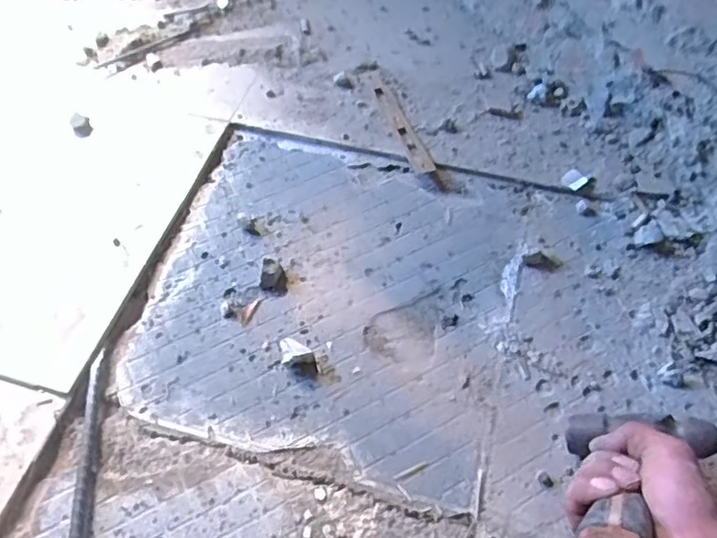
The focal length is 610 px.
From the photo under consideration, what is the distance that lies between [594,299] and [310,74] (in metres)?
0.47

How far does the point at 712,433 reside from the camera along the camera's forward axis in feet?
1.60

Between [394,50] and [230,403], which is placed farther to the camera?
[394,50]

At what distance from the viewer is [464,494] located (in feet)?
1.78

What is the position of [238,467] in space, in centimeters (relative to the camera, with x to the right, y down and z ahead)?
(-10.9, 18.1, 56.1)

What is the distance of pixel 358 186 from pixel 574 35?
0.35 meters

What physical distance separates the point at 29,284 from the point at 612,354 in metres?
0.62

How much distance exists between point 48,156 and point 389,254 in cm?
44.6

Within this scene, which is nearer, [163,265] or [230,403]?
[230,403]

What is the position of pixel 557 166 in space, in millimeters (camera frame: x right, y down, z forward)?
(240, -124, 742)

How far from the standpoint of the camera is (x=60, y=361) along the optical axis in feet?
1.99

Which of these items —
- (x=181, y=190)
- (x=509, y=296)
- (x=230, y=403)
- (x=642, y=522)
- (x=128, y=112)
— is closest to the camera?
(x=642, y=522)

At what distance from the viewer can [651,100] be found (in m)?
0.72

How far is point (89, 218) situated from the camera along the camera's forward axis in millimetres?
708

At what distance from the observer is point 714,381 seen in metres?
0.60

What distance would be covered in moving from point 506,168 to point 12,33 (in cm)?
73.1

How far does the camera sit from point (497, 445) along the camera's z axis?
567mm

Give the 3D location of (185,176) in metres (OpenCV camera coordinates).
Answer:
(-0.208, -0.111, 0.736)

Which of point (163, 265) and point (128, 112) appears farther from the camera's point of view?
point (128, 112)

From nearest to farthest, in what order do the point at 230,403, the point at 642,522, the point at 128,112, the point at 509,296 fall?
the point at 642,522
the point at 230,403
the point at 509,296
the point at 128,112

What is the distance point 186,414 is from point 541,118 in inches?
22.08

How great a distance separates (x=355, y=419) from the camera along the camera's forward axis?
584 mm

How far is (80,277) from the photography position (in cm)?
66.2
